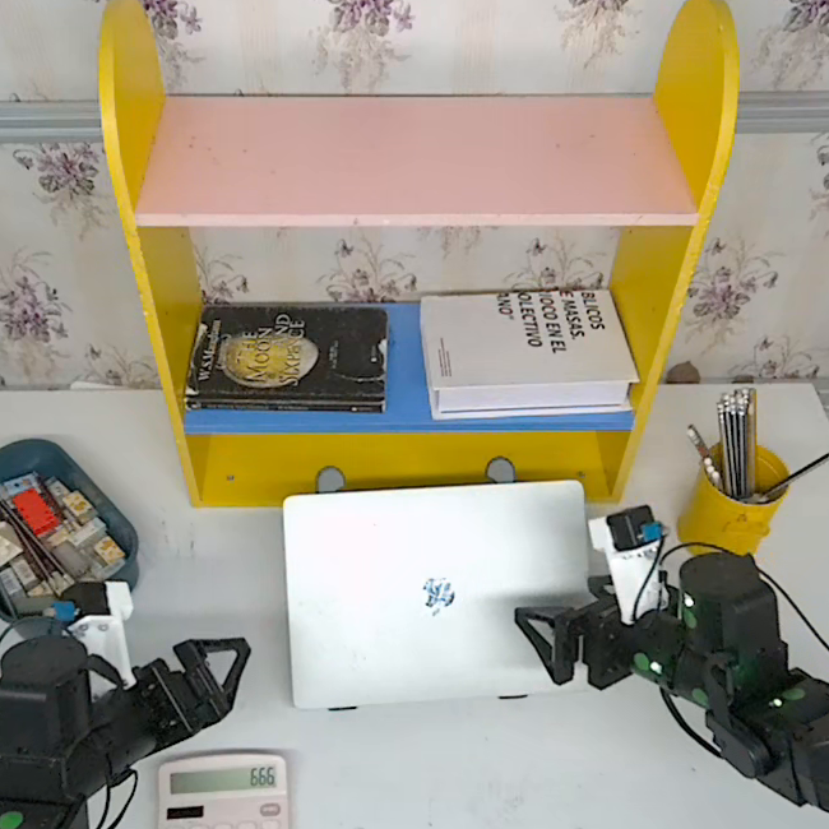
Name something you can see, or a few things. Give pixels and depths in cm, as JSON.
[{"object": "yellow pink blue shelf", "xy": [190, 163], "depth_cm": 85.5}, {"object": "black book gold emblem", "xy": [245, 357], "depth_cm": 104.2}, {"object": "white paperback book", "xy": [481, 355], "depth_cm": 101.1}, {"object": "pink calculator", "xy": [222, 823], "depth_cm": 84.4}]
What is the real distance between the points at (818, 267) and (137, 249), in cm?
82.3
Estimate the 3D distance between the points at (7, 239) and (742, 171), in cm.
85.8
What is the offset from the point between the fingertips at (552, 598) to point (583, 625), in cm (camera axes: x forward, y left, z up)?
-9.4, -0.8, -0.9
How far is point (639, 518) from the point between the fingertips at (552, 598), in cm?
14.2
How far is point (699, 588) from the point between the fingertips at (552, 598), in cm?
20.4
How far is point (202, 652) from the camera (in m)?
0.73
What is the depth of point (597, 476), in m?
1.13
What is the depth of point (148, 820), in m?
0.85
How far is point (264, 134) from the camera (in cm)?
98.8
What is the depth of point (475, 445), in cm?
116.0
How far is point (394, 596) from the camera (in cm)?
92.2
